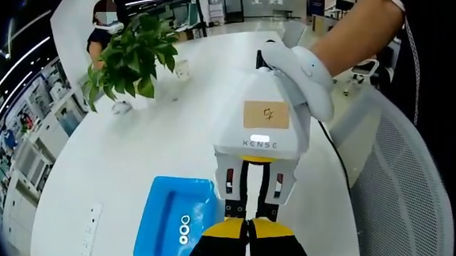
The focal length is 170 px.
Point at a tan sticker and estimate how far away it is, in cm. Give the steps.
Position in the image: (260, 114)
Edge pixels: (243, 114), (288, 115)
Span in the image = sqrt((288 - 243)^2 + (115 - 114)^2) = 45 px
True span ≈ 2.5 cm
Depth = focal length * true span / span in the image = 170 * 2.5 / 45 = 9.4 cm
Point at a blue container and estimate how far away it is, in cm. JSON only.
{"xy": [177, 201], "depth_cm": 29.8}
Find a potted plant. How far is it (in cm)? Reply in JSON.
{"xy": [138, 37], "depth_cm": 37.6}
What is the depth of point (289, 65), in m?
0.089
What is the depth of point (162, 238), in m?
0.245
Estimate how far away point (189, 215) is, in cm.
27.7
